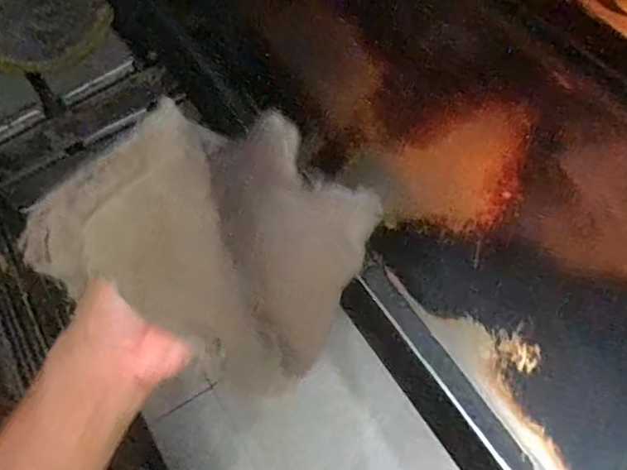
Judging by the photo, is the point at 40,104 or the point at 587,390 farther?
the point at 40,104

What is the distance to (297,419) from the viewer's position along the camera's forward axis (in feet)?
4.349

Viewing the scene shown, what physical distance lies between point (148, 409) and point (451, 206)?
3.466 feet

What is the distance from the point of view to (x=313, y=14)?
55.8 cm

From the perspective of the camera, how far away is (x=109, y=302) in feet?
1.071

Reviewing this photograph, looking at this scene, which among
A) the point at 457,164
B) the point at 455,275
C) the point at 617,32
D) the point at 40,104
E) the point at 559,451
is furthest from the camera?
the point at 40,104

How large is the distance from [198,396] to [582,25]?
1104 mm

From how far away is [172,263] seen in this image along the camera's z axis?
0.325 meters

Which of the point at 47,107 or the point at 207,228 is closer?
the point at 207,228

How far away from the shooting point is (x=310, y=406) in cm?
132.9

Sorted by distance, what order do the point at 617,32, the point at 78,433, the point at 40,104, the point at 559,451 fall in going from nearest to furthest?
the point at 78,433 < the point at 559,451 < the point at 617,32 < the point at 40,104

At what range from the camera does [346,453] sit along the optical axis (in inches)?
50.04

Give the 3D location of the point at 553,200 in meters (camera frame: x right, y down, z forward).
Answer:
(0.194, -0.028, 0.470)

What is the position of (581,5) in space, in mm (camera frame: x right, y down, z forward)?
(280, -241, 608)

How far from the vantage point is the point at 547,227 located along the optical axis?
0.456 meters

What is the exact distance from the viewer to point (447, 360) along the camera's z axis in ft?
1.318

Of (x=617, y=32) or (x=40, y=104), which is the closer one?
(x=617, y=32)

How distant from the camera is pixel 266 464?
130.7 centimetres

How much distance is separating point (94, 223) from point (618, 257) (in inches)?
14.65

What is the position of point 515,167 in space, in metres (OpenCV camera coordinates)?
(0.168, -0.056, 0.483)

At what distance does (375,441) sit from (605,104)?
953 mm

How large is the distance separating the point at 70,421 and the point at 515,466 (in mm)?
268

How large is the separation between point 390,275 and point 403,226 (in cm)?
4.5
